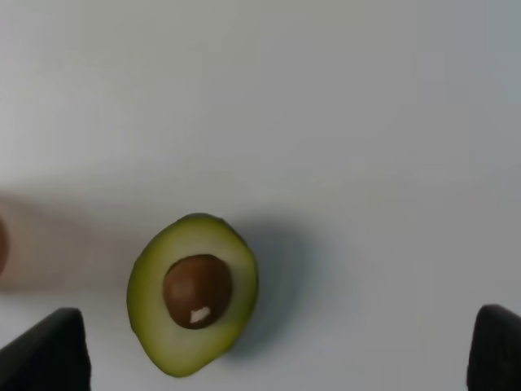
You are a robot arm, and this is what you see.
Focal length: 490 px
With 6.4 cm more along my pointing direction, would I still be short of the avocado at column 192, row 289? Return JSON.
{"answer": true}
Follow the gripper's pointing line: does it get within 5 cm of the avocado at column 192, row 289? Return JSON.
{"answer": false}
